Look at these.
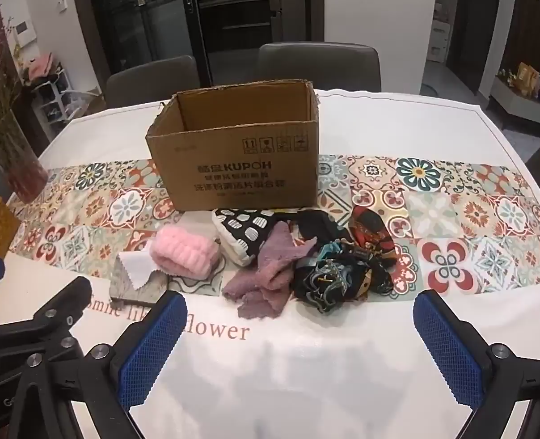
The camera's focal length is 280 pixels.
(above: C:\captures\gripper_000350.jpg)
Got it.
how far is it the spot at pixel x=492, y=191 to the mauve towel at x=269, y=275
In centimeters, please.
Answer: 45.5cm
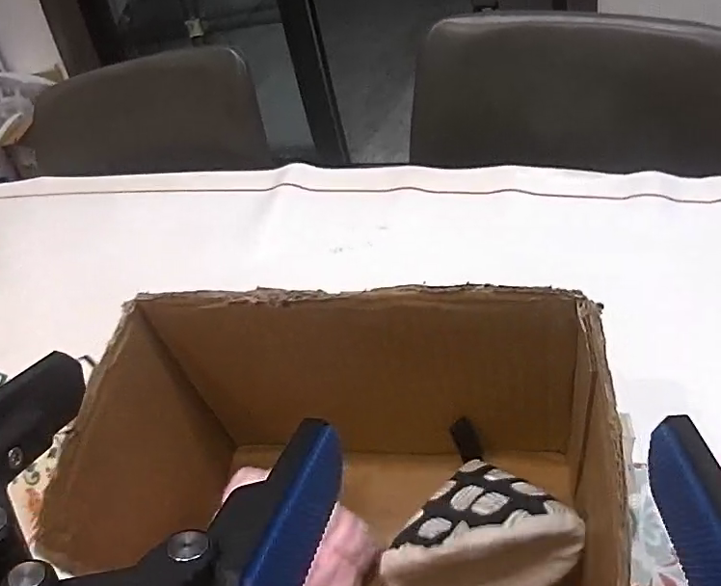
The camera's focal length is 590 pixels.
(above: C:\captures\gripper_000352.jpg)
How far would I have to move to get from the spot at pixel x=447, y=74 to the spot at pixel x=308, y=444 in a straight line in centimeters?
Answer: 53.7cm
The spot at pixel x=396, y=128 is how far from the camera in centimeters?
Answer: 197.6cm
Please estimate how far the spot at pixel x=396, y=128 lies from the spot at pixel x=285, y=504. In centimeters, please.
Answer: 197.2cm
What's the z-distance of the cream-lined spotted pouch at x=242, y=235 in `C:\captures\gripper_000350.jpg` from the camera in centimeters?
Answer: 34.0cm
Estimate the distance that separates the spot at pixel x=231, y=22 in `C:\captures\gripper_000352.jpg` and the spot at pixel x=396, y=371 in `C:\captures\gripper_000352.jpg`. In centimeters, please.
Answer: 156.3cm
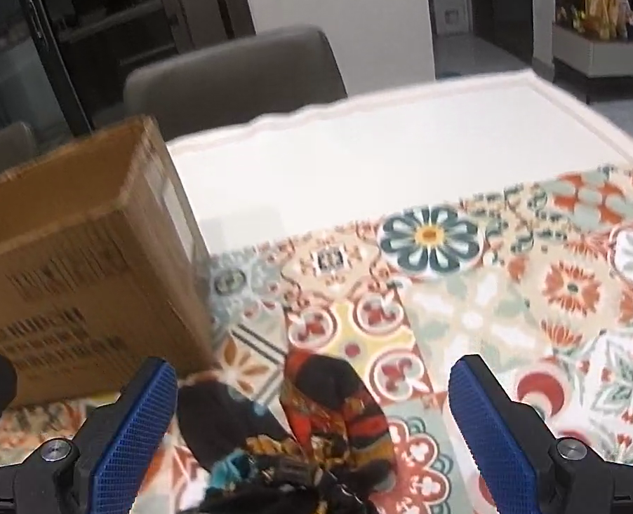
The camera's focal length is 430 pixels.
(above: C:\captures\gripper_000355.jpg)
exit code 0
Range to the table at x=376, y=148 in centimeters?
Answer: 51.2cm
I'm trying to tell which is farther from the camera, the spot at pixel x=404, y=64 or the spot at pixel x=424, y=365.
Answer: the spot at pixel x=404, y=64
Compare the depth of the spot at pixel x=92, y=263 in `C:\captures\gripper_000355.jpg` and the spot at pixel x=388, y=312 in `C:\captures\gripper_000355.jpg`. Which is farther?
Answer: the spot at pixel x=388, y=312 in `C:\captures\gripper_000355.jpg`
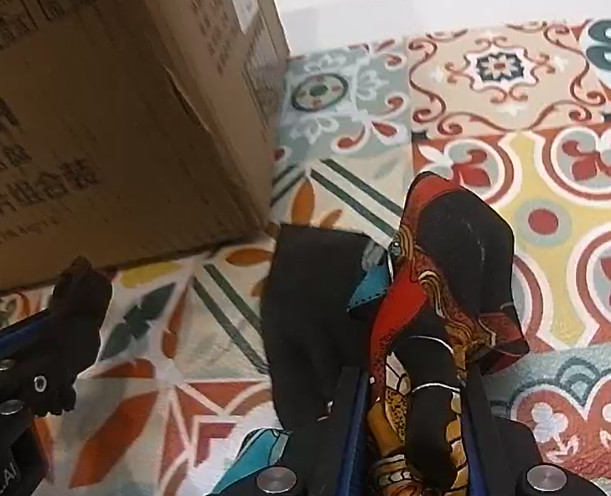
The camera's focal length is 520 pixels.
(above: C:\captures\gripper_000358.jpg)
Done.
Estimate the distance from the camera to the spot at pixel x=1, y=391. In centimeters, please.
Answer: 11.7cm
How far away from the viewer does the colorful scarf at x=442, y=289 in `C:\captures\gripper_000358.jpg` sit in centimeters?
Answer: 12.2cm
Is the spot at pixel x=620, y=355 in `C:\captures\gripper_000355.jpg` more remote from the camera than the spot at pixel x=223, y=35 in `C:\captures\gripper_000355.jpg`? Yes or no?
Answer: no
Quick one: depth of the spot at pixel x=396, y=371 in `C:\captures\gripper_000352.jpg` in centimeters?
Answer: 30.3cm
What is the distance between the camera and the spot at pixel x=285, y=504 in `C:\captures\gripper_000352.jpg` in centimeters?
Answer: 9.9cm
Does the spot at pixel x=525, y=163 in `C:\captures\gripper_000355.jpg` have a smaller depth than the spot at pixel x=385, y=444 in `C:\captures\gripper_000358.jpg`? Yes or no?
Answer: no
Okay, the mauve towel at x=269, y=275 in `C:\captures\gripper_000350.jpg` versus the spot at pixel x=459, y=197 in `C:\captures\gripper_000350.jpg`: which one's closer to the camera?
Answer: the mauve towel at x=269, y=275 in `C:\captures\gripper_000350.jpg`
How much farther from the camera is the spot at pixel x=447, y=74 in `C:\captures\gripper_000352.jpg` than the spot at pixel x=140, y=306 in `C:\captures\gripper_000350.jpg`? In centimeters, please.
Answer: 22.5cm
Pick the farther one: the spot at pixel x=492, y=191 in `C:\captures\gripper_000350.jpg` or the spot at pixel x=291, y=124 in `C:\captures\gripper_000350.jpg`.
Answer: the spot at pixel x=492, y=191 in `C:\captures\gripper_000350.jpg`
